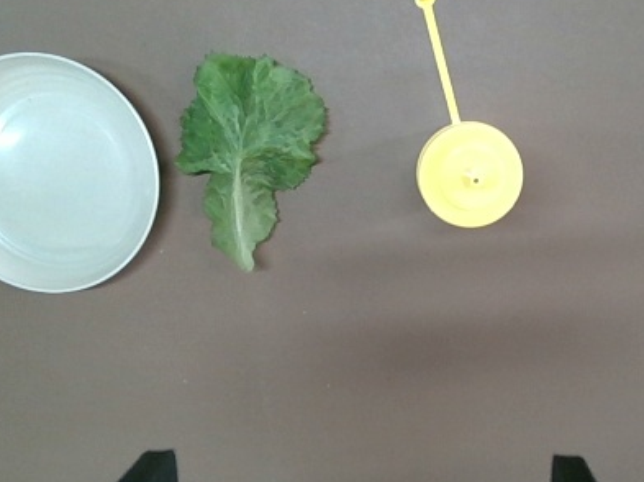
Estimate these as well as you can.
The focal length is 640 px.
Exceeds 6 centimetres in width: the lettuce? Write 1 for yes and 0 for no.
1
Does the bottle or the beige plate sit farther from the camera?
The beige plate.
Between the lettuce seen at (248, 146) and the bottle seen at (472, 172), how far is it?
Roughly 23.3 centimetres.
